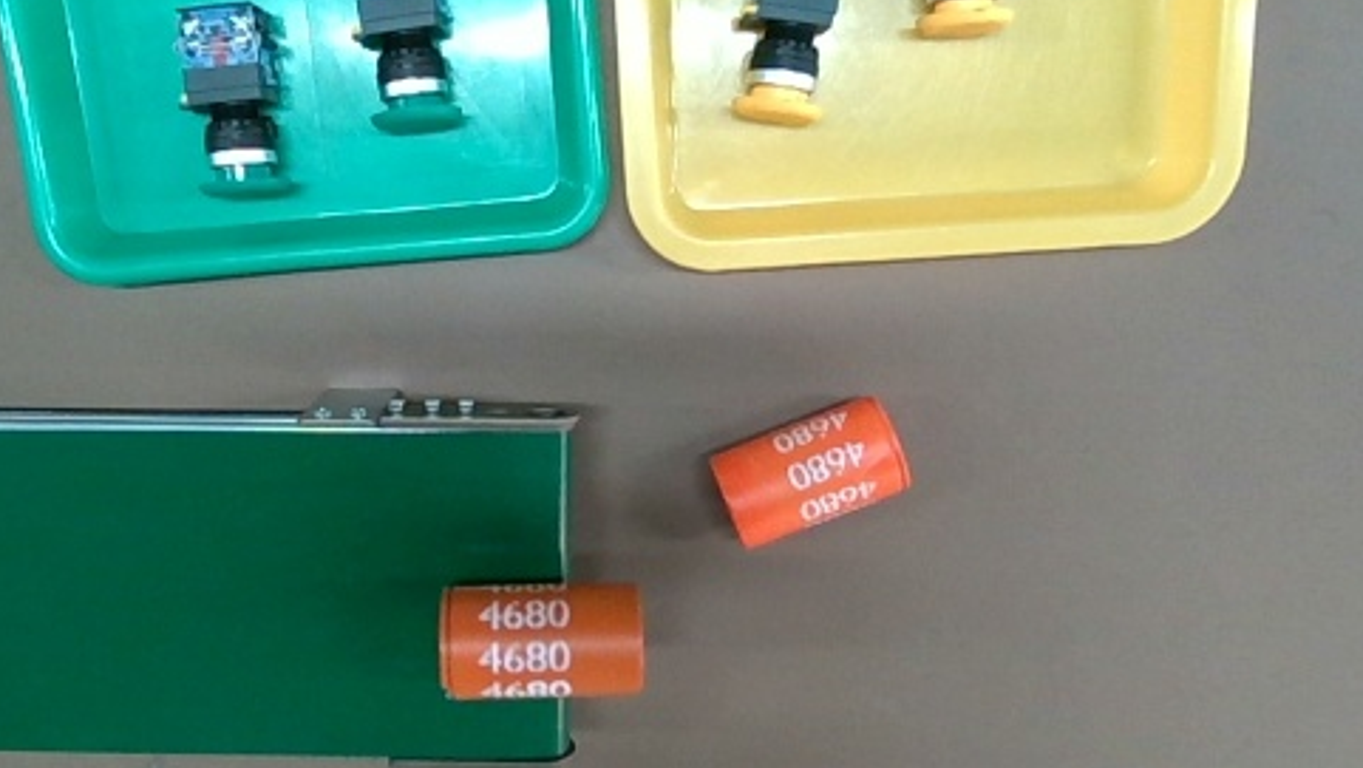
If the robot picked up the orange cylinder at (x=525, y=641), which horizontal direction would it need to carry it to reach the yellow tray at (x=1086, y=126)?
Options: right | left
right
Would the orange cylinder turn out too wide for fingers spreading to 10 centimeters?
Options: Yes | No
No
Considering only the vertical axis of the image, is the orange cylinder down or up from the yellow tray at (x=1086, y=126)?
Options: down | up
down
